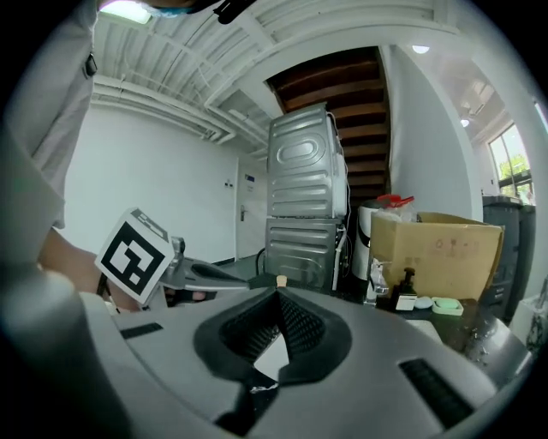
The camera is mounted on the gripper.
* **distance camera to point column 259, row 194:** 292.0 cm.
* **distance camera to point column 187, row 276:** 13.2 cm.
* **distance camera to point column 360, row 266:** 114.0 cm.
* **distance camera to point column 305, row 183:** 79.1 cm.
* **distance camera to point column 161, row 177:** 137.4 cm.
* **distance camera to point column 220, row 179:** 213.8 cm.
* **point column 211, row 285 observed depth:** 14.2 cm.
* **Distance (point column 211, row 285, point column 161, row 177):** 206.2 cm.
